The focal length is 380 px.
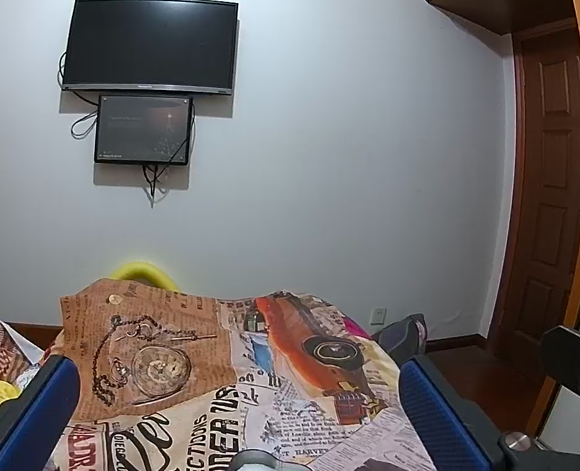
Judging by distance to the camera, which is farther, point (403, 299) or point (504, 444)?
point (403, 299)

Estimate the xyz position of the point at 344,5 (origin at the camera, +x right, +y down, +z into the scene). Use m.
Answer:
(0.309, -1.152, 1.661)

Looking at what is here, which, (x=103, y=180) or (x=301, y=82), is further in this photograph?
(x=301, y=82)

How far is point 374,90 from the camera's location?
1776 millimetres

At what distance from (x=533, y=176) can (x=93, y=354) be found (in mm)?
2283

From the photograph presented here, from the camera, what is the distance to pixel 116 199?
1499mm

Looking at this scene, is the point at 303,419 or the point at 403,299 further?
the point at 403,299

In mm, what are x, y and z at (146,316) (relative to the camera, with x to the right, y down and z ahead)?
(-324, 186, 811)

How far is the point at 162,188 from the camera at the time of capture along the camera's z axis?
1552mm

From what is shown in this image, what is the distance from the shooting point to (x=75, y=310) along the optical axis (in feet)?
2.500

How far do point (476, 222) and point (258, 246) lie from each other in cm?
133.1

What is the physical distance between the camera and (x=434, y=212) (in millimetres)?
1995

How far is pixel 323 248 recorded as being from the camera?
5.993ft

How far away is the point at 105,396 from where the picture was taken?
25.09 inches

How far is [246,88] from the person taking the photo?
1593 millimetres

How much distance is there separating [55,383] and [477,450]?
11.1 centimetres

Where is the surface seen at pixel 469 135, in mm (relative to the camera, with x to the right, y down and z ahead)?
(1057, -581, 1998)

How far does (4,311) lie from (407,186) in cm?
210.1

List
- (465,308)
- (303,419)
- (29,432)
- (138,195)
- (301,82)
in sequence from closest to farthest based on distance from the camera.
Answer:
1. (29,432)
2. (303,419)
3. (138,195)
4. (301,82)
5. (465,308)

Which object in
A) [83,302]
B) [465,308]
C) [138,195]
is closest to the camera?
[83,302]

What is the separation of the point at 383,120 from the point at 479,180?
2.482 feet

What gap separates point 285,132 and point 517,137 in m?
1.474

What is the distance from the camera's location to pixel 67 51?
1255 millimetres
